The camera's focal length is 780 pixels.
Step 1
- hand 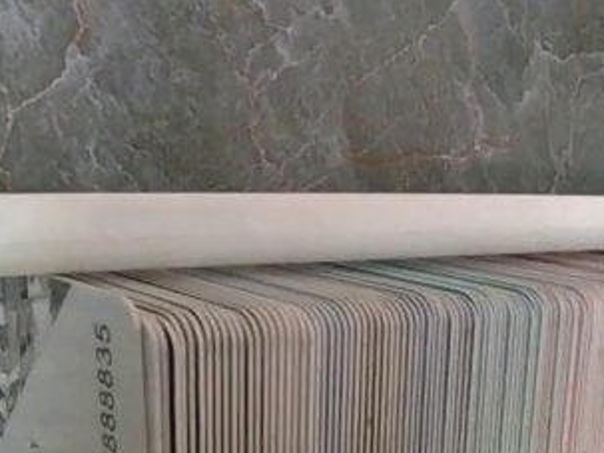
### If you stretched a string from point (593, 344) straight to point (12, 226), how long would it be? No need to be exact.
3 inches.

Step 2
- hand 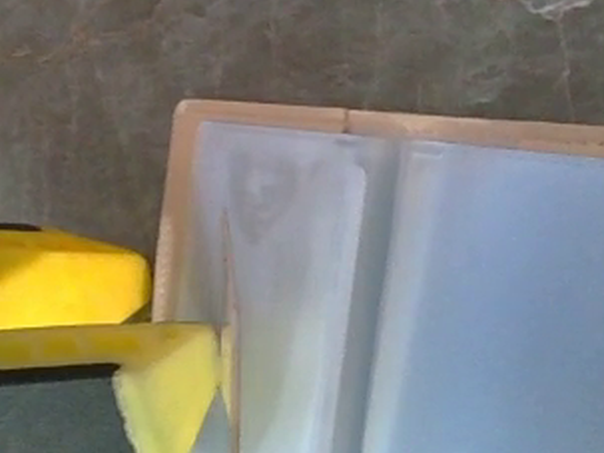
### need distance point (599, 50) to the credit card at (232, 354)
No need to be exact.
4 inches.

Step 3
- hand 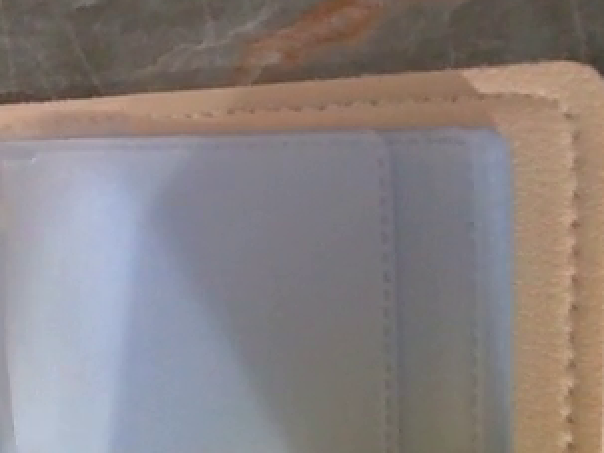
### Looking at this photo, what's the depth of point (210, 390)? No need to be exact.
4 inches.

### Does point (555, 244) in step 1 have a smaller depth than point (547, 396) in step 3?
No.

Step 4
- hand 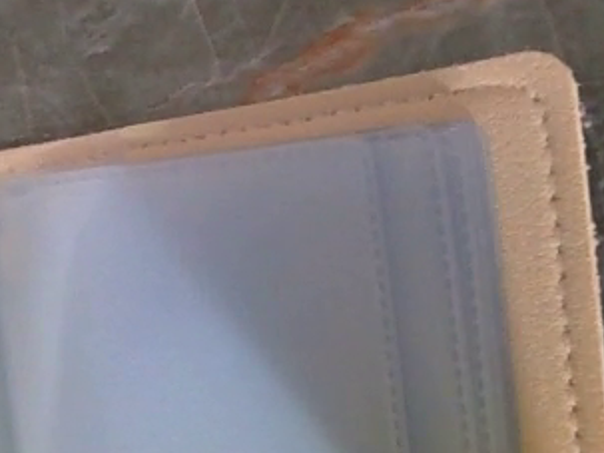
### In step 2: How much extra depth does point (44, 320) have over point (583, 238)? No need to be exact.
3 inches.

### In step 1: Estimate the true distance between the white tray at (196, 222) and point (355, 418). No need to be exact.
1 inch.

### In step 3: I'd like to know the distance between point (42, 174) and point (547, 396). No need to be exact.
3 inches.

